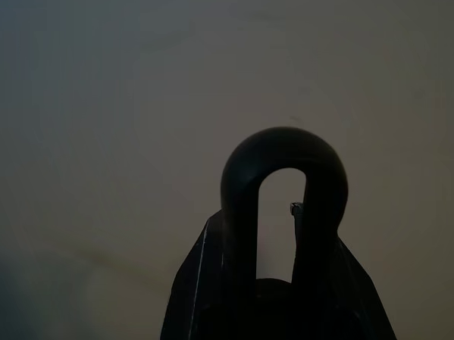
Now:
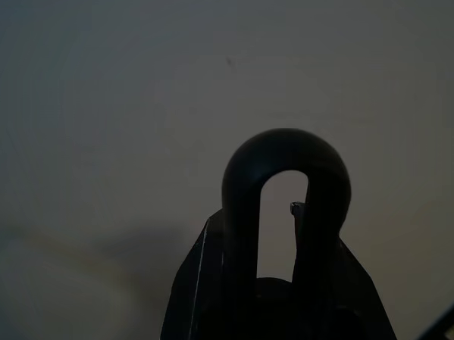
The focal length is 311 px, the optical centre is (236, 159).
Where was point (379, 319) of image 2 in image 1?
on the gripper
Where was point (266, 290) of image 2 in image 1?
on the gripper
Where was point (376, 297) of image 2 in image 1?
on the gripper
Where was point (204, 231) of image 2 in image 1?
on the gripper
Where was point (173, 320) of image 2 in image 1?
on the gripper
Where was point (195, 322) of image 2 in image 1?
on the gripper
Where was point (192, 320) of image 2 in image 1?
on the gripper
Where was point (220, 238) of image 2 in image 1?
on the gripper
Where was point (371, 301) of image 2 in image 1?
on the gripper
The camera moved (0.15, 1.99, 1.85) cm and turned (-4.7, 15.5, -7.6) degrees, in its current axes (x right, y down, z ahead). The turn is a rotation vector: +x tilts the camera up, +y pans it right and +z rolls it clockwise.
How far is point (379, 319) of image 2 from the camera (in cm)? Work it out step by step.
In image 1: it moves with the camera, so can't triangulate
Estimated depth ≈ 6.4 cm
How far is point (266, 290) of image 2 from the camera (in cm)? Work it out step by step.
In image 1: it moves with the camera, so can't triangulate
Estimated depth ≈ 8.0 cm
